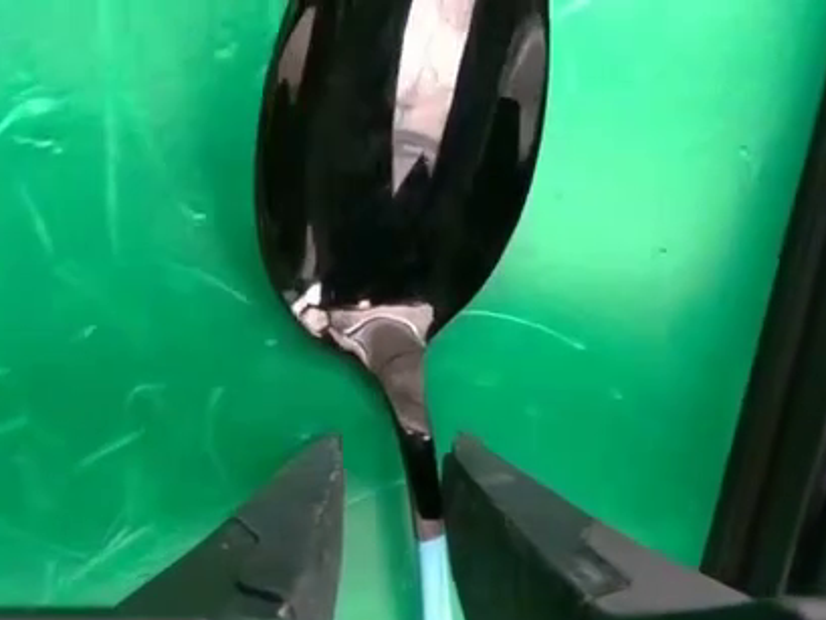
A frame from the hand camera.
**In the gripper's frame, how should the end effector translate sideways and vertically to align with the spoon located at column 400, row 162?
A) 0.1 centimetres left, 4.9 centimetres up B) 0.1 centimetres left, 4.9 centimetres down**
A

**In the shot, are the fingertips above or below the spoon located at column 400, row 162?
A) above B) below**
B

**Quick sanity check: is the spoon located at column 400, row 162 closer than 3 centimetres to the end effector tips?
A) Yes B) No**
B

